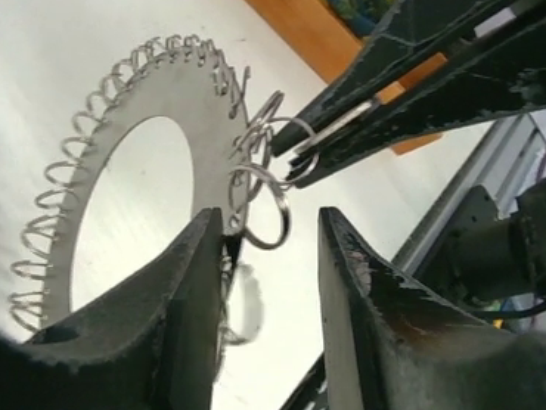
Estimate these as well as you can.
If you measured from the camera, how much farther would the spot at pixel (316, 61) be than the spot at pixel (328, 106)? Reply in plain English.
From the camera, the spot at pixel (316, 61) is more distant than the spot at pixel (328, 106) by 31.5 cm.
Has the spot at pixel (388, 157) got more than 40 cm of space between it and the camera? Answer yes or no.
yes
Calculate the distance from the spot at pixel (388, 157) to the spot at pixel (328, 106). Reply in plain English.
The actual distance between the spot at pixel (388, 157) and the spot at pixel (328, 106) is close to 36.9 cm.
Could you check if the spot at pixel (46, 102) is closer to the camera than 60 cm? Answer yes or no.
yes
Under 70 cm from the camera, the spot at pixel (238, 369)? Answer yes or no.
yes
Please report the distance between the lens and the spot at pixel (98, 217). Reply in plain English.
The estimated depth of the spot at pixel (98, 217) from the camera is 31.0 cm.
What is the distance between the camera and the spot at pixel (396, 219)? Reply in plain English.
From where the picture was taken, the spot at pixel (396, 219) is about 47.9 cm away.
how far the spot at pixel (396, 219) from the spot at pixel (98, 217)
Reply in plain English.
The actual distance between the spot at pixel (396, 219) and the spot at pixel (98, 217) is close to 25.8 cm.
